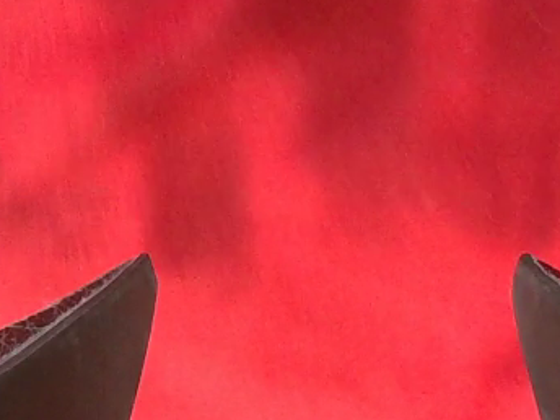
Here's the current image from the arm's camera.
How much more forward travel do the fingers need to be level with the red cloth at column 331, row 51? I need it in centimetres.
2.8
